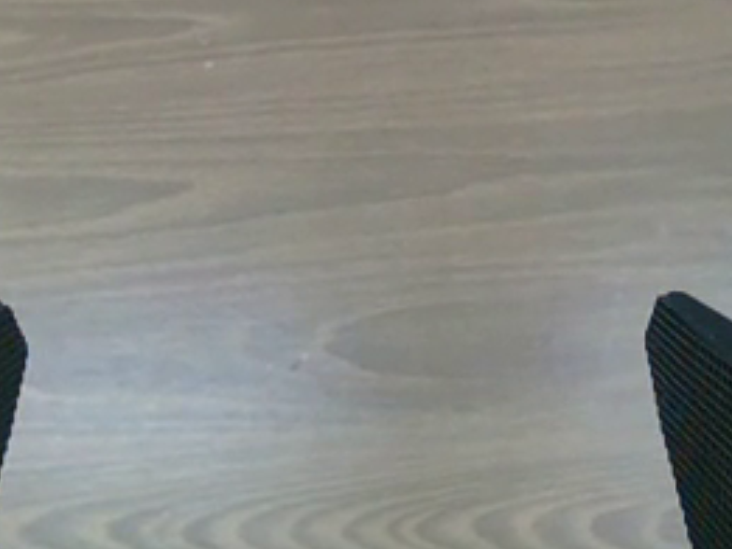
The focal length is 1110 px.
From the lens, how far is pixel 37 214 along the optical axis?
45.5 cm

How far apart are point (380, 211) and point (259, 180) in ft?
0.167

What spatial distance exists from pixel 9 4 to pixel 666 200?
0.291 meters

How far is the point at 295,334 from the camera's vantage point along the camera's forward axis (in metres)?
0.428

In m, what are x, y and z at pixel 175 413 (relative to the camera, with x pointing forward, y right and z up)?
(0.429, -0.073, -0.052)

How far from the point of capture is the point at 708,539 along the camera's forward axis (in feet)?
0.432

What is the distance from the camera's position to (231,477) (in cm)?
42.1

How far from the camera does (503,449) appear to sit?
40.8 cm

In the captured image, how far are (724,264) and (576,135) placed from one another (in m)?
0.074

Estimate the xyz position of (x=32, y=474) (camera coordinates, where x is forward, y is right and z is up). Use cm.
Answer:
(43.2, -12.8, -7.6)

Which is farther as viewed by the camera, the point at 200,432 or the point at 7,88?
the point at 7,88

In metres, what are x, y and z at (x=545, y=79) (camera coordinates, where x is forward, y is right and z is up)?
(0.435, 0.071, 0.077)

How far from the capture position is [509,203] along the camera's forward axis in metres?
0.426

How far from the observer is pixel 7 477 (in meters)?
0.434

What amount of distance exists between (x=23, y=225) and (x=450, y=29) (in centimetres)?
19.2

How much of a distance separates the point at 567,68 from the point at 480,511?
173mm

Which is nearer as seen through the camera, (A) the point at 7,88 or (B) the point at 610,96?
(B) the point at 610,96

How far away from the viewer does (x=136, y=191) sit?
0.450 meters

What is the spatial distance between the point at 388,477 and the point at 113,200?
6.19 inches

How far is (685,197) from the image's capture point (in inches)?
16.41
